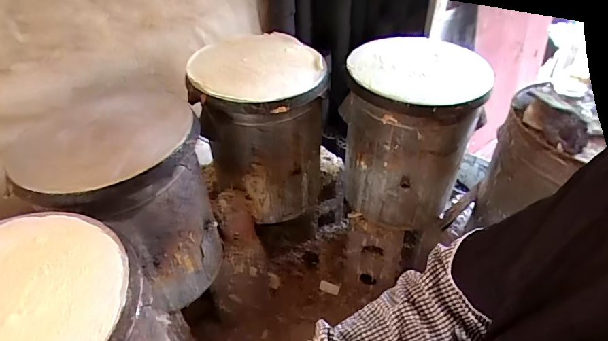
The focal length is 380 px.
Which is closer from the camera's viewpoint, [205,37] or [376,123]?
[376,123]

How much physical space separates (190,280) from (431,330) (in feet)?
2.62

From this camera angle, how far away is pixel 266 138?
1.08m

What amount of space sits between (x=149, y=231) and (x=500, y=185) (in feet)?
2.89

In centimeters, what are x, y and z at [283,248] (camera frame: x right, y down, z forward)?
(-8.4, 32.8, 160.9)

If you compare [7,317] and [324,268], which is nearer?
[7,317]

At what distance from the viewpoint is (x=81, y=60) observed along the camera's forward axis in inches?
42.02

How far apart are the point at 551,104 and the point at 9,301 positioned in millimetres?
1143

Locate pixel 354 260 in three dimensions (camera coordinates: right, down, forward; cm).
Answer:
(18.4, 32.8, 139.1)

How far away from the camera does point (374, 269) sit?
1416mm

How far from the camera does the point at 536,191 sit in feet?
3.06

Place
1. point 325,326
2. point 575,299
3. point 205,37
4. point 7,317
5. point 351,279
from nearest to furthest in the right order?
point 575,299 → point 325,326 → point 7,317 → point 205,37 → point 351,279

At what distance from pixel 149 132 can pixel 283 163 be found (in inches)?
16.74

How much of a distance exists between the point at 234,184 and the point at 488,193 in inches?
30.52

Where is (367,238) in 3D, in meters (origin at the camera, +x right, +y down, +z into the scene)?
(0.221, 0.235, 1.329)

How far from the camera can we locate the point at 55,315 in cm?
54.5

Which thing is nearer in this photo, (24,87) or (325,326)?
(325,326)

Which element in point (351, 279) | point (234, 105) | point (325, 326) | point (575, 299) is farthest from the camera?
point (351, 279)

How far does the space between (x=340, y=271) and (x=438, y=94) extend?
0.85 m

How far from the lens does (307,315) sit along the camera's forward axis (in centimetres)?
139.7

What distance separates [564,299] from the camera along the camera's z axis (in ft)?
0.85

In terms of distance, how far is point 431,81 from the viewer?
3.654ft

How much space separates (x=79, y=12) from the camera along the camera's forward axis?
3.309 ft
